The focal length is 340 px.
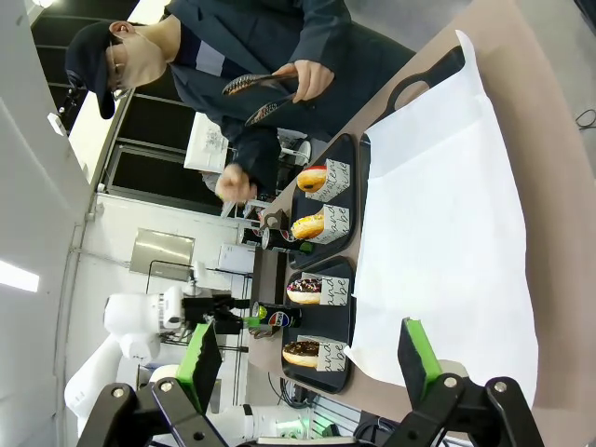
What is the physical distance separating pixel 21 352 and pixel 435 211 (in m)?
3.19

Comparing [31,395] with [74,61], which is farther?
[31,395]

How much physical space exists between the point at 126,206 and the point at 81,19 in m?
2.57

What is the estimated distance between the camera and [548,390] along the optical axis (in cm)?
22.4

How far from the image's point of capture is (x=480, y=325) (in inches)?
12.34

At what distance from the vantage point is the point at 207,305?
693 millimetres

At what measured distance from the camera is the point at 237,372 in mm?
3484

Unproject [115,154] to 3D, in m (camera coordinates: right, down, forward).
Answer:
(-2.266, -0.938, 3.669)

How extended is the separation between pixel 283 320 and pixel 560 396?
615 mm

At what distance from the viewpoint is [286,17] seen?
1.924 ft

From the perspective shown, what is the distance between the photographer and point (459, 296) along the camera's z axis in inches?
13.79

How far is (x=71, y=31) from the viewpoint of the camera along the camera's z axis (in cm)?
296.5

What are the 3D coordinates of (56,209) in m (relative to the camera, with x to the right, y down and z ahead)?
(-2.203, -0.192, 2.509)

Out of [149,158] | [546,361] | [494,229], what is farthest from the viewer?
[149,158]

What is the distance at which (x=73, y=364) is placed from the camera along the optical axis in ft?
10.11

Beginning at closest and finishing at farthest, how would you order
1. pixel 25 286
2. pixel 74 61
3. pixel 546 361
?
pixel 546 361 < pixel 74 61 < pixel 25 286

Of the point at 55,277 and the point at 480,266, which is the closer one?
the point at 480,266

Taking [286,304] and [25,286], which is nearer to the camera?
[286,304]

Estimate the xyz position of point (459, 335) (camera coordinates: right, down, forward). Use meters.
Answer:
(0.180, 0.118, 0.336)

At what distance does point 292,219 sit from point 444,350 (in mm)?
667

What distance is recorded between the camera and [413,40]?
167.9cm

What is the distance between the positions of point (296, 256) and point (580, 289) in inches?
27.72

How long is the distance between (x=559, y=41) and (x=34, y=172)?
9.557 ft
